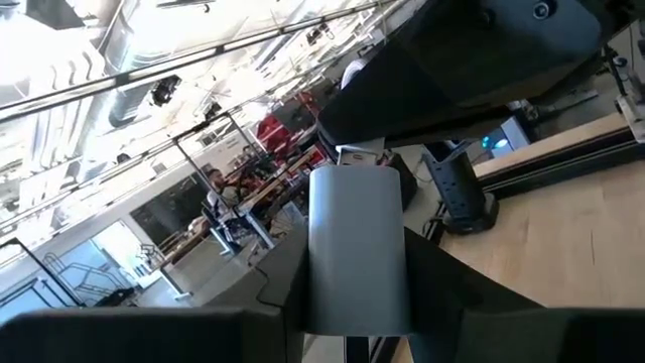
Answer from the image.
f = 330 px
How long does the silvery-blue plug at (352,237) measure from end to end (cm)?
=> Around 4.3 centimetres
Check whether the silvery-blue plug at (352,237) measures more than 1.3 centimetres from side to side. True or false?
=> True
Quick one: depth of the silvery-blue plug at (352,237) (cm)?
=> Around 8.4 centimetres
